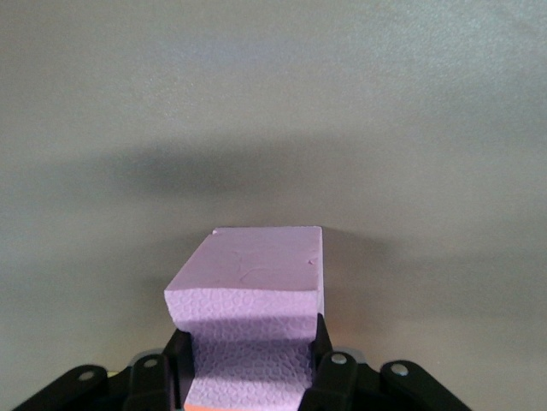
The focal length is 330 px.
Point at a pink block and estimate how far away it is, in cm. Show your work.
Pixel: (245, 294)
Edges: (173, 318), (315, 318)
Apparent size = 315 - 173 = 142 px
Real size ≈ 5.7 cm
Depth = focal length * real size / apparent size = 330 * 5.7 / 142 = 13.2 cm
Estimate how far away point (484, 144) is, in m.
0.149
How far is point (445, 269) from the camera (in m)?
0.170
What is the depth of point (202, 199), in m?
0.183
